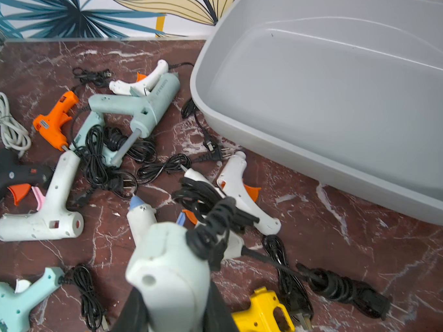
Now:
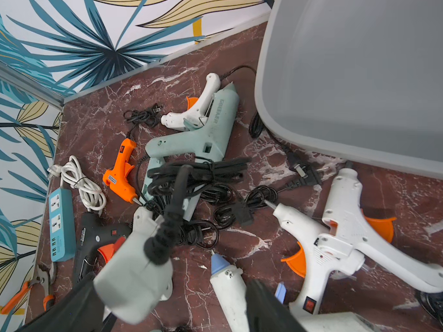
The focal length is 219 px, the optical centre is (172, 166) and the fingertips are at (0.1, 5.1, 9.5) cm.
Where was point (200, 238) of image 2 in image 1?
[120, 187]
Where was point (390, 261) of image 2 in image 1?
[251, 210]
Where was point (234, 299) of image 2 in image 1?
[143, 225]
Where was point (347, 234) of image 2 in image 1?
[229, 190]
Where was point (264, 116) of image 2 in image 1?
[193, 93]
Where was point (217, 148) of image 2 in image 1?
[153, 113]
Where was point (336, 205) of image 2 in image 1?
[227, 172]
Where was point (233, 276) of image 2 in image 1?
[146, 210]
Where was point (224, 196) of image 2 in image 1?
[149, 155]
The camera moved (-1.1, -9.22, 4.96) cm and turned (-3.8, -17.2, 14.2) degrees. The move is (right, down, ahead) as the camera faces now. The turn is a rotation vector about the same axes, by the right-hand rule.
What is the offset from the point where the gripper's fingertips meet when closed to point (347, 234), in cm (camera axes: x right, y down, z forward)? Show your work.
In image 1: (229, 190)
Lens distortion: small
With the camera's turn undone = (229, 190) rotated by (3.8, 17.2, -14.2) degrees = (310, 152)
Parallax in y = 152 - 234 = -82 px
Pixels from centre = 152 - 166 = -14 px
Depth = (focal length * move down - pixels from centre * move ahead) / parallax = (219 * (-9.22) - (-14) * 4.96) / (-82) = (-2019.18 - (-69.44)) / (-82) = -1949.74 / (-82) = 23.8 cm
Right of the camera ≈ 19.0 cm
Down from the camera ≈ 6.9 cm
Offset = (right, down, depth) - fingertips = (19.0, 6.9, 23.8) - (0.1, 5.1, 9.5) = (18.9, 1.8, 14.3) cm
Is that point where the fingertips would close? no
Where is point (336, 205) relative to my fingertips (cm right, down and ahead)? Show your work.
In image 1: (227, 172)
Lens distortion: small
With the camera's turn undone = (227, 172) rotated by (3.8, 17.2, -14.2) degrees = (303, 133)
Parallax in y = 133 - 205 = -72 px
Pixels from centre = 133 - 166 = -33 px
Depth = (focal length * move down - pixels from centre * move ahead) / parallax = (219 * (-9.22) - (-33) * 4.96) / (-72) = (-2019.18 - (-163.68)) / (-72) = -1855.5 / (-72) = 25.8 cm
Right of the camera ≈ 19.3 cm
Down from the camera ≈ 4.2 cm
Offset = (right, down, depth) - fingertips = (19.3, 4.2, 25.8) - (0.1, 5.1, 9.5) = (19.2, -0.9, 16.3) cm
Is that point where the fingertips would close? no
